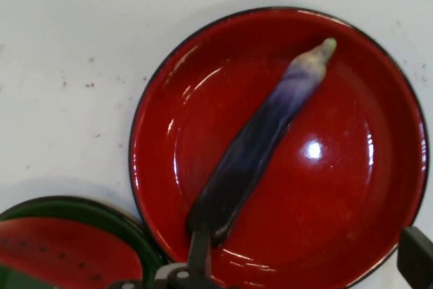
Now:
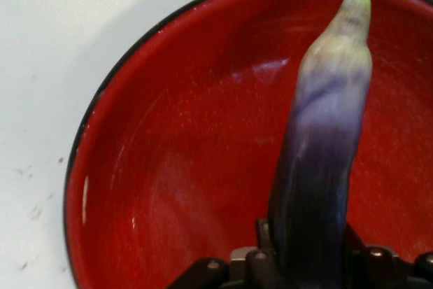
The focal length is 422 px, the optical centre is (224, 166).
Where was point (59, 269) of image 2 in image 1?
[118, 144]
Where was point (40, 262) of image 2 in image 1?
[109, 136]
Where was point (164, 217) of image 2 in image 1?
[192, 134]
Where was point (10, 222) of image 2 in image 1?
[101, 106]
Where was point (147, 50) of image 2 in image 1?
[218, 28]
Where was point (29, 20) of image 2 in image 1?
out of view
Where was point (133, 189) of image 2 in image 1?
[180, 110]
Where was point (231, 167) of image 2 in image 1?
[242, 117]
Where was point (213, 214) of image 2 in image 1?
[222, 142]
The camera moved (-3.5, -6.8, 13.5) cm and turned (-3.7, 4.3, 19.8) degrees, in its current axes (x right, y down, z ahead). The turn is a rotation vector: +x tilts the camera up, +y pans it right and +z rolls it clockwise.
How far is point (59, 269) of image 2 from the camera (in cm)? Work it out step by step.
Match in image 1: (118, 144)
Lens distortion: small
Without the rotation = (118, 144) rotated by (3.7, -4.3, -19.8) degrees = (78, 160)
Shift in y = 160 - 269 = -109 px
Pixels from centre = 160 - 166 = -6 px
Depth = (focal length × move down - pixels from centre × move ahead) / shift = (422 × (-6.8) - (-6) × 13.5) / (-109) = (-2869.6 - (-81)) / (-109) = -2788.6 / (-109) = 25.6 cm
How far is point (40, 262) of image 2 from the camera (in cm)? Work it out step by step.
Match in image 1: (109, 136)
Lens distortion: small
Without the rotation = (109, 136) rotated by (3.7, -4.3, -19.8) degrees = (66, 155)
Shift in y = 155 - 262 = -107 px
Pixels from centre = 155 - 166 = -11 px
Depth = (focal length × move down - pixels from centre × move ahead) / shift = (422 × (-6.8) - (-11) × 13.5) / (-107) = (-2869.6 - (-148.5)) / (-107) = -2721.1 / (-107) = 25.4 cm
